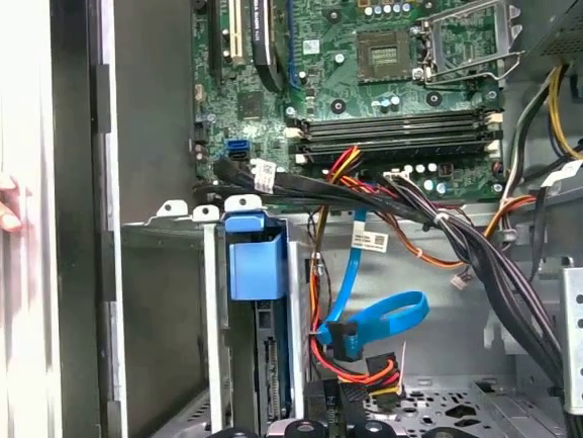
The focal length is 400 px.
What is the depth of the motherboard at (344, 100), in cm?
31.9
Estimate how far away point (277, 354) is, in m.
0.188
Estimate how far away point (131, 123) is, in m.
0.221
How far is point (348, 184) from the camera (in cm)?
27.4
